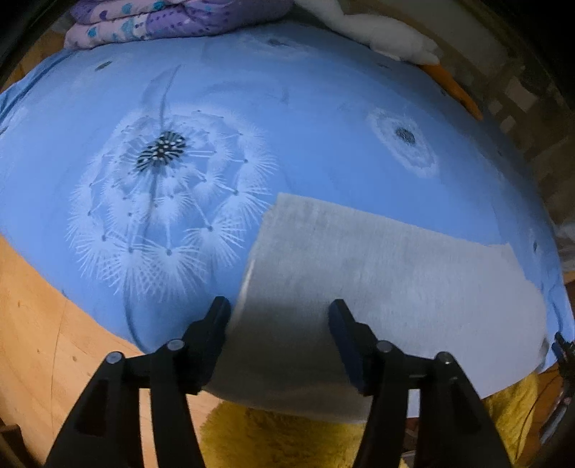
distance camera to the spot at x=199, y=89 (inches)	8.0
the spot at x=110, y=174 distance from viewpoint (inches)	5.2
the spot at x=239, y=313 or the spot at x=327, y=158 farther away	spot at x=327, y=158
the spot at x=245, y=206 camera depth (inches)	5.9
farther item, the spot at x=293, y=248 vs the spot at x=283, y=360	spot at x=293, y=248
